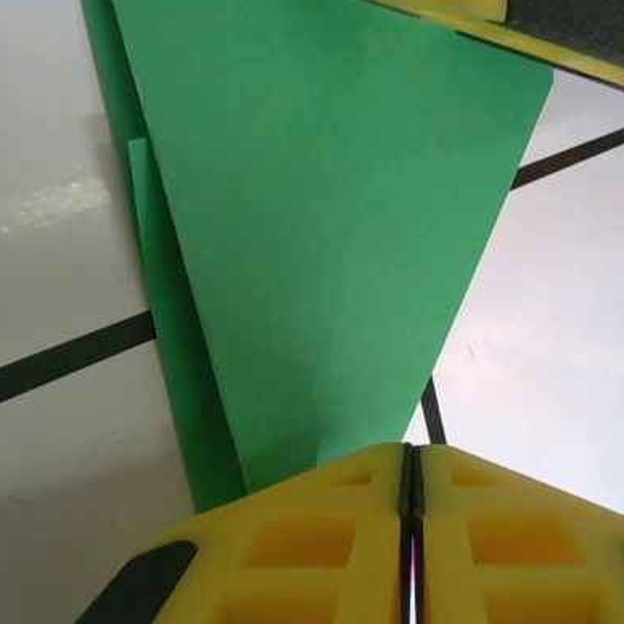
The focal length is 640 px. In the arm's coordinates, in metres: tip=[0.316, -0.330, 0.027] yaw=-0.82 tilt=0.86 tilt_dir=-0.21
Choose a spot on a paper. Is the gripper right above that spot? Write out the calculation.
Paper: pixel (327, 174)
Spot straight below the gripper: (344, 446)
Gap right in the image ≈ -0.004 m
Gap up in the image ≈ 0.044 m
Image right, in the arm's axes = (cos(yaw), sin(yaw)) = (cos(-0.82), sin(-0.82)) = (0.682, -0.731)
Image up, in the arm's axes = (-sin(yaw), cos(yaw)) = (0.731, 0.682)
Move = gap right × image right + gap up × image up = -0.004 × (0.682, -0.731) + 0.044 × (0.731, 0.682) = (0.029, 0.033) m
New position = tip + move = (0.316, -0.330) + (0.029, 0.033) = (0.345, -0.297) m
Length of the move = √(0.029² + 0.033²) = 0.044 m
Lined up (within 0.02 m)? 0.044 ≥ 0.02, so no
